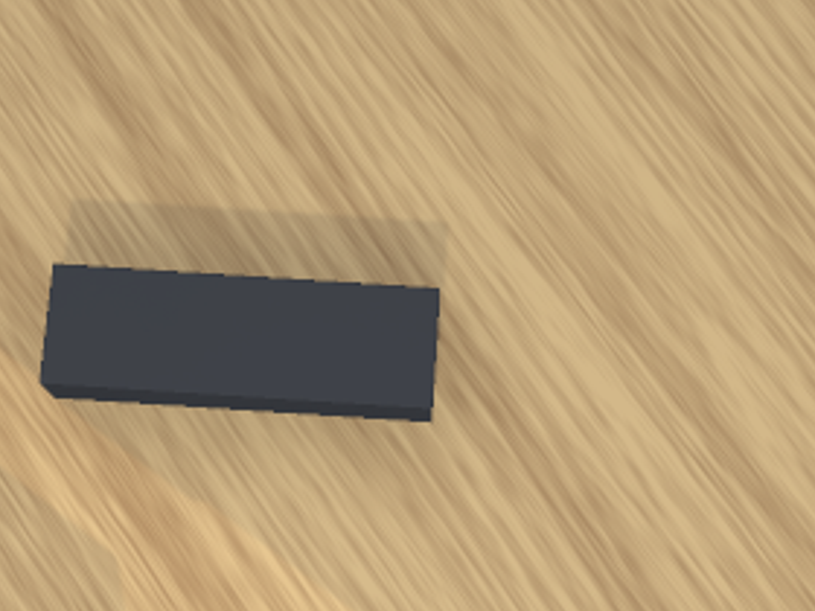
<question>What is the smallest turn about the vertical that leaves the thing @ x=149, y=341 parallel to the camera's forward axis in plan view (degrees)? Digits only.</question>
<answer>84</answer>
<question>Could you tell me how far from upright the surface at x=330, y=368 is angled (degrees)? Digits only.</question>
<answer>90</answer>
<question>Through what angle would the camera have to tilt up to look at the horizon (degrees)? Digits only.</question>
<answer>77</answer>
